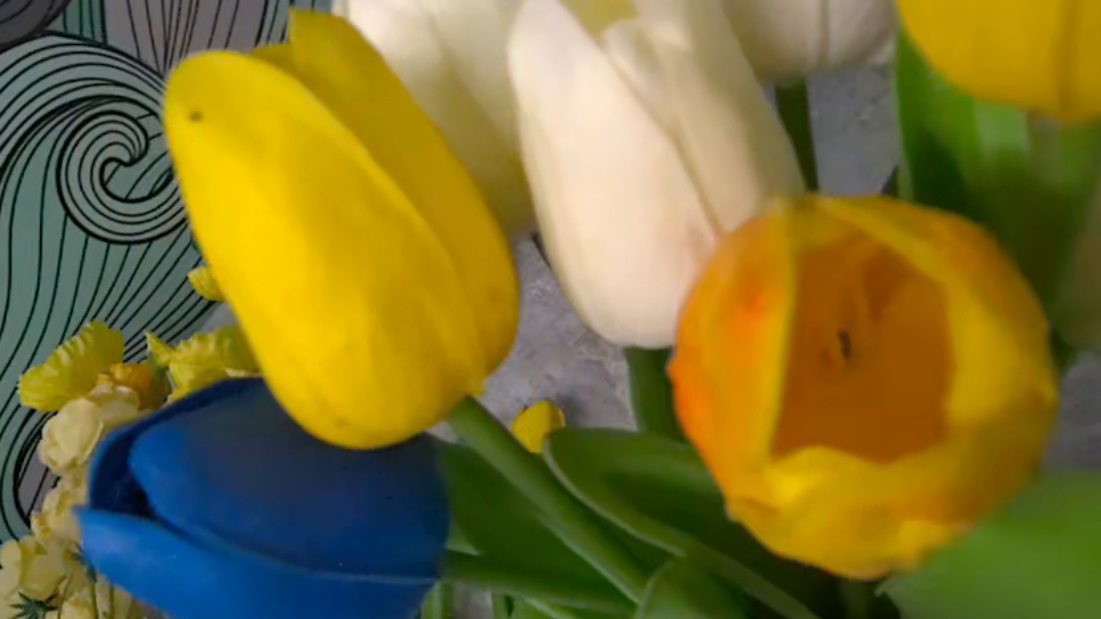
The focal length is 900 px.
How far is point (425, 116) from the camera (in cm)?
9.9
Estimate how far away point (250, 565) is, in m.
0.100
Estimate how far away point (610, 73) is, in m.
0.087
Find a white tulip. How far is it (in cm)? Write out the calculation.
Pixel: (659, 156)
Opposite edges: (533, 192), (754, 83)
Apparent span = sqrt((754 - 533)^2 + (192 - 83)^2) = 246 px
Real span: about 2.5 cm
Depth = focal length * real span / apparent span = 900 * 2.5 / 246 = 9.1 cm
